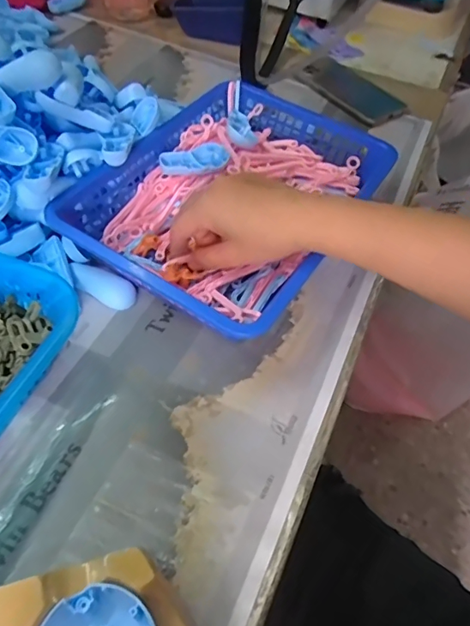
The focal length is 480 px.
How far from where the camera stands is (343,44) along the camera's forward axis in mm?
758

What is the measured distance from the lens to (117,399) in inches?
14.34

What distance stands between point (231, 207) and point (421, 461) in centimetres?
92.9

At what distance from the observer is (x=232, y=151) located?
0.499 meters

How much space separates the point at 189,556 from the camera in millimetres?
305

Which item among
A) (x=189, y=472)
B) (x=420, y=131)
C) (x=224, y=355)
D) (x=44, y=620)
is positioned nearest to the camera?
(x=44, y=620)

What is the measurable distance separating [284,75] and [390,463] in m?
0.832

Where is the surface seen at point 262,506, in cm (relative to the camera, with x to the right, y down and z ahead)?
(1.9, 13.3, 32.8)

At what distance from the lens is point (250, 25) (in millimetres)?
511

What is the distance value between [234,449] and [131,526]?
0.087 meters

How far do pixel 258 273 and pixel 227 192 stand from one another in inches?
3.75

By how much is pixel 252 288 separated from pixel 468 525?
88.8 cm

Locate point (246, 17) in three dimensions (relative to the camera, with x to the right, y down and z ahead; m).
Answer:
(0.012, -0.310, 0.503)

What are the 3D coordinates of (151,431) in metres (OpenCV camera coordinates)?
(-0.061, 0.087, 0.350)

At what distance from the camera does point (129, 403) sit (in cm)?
36.2

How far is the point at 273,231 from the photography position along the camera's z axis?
14.20 inches

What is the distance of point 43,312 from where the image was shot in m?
0.367

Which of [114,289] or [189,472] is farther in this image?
[114,289]

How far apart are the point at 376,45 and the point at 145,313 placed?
63.8 centimetres

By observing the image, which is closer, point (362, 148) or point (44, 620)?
point (44, 620)

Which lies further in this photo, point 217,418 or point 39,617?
point 217,418

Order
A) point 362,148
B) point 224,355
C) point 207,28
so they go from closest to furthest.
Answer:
point 224,355 → point 362,148 → point 207,28

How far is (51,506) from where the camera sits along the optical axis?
0.319m
